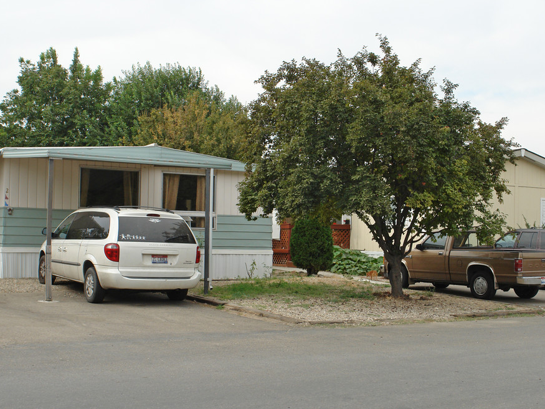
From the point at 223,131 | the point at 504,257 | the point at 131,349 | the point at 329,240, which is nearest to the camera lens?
the point at 131,349

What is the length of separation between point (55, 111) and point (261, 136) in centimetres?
2751

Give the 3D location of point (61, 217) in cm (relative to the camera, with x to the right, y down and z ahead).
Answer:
(-516, 31, 1595)

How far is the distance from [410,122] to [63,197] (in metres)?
9.24

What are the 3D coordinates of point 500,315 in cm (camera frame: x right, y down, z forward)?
(442, 215, 1212)

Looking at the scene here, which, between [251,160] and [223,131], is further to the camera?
[223,131]

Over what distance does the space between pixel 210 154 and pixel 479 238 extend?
19932mm

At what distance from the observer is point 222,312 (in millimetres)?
11533

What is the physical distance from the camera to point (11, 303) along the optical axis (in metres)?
11.6

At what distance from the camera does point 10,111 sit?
3766cm

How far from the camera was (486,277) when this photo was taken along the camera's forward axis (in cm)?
1459

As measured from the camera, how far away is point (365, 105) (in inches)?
435

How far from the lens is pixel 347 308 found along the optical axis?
1199 centimetres

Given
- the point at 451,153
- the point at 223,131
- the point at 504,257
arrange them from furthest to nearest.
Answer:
the point at 223,131 → the point at 504,257 → the point at 451,153

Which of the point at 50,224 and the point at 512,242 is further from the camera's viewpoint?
the point at 512,242

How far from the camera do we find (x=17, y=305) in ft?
37.6

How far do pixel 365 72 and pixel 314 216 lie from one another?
3.01 metres

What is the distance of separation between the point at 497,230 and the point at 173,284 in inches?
241

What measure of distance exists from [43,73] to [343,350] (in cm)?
3497

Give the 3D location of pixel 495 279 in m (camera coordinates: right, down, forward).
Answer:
(5.10, 1.72, 14.30)

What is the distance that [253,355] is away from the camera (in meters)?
7.50

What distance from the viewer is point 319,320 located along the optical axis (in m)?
10.5

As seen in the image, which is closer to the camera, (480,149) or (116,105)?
(480,149)
